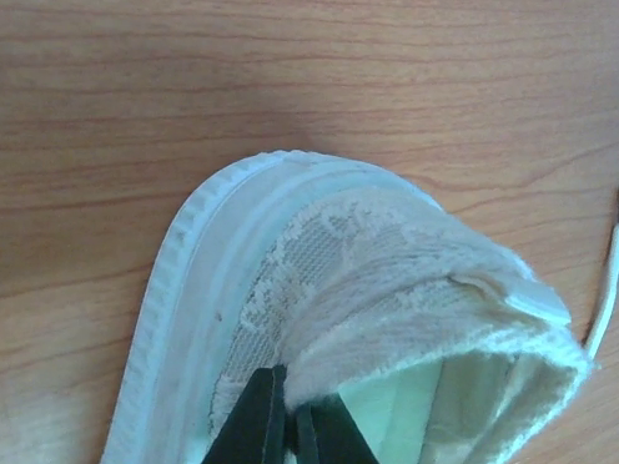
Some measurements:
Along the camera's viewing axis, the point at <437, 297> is 8.8cm out.
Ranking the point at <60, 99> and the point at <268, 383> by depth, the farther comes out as the point at <60, 99>.
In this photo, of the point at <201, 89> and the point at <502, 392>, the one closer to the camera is the point at <502, 392>.
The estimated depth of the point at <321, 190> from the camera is 12.2cm.
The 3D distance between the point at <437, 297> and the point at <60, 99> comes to 9.7cm.
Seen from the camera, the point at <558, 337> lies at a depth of 9.1cm.
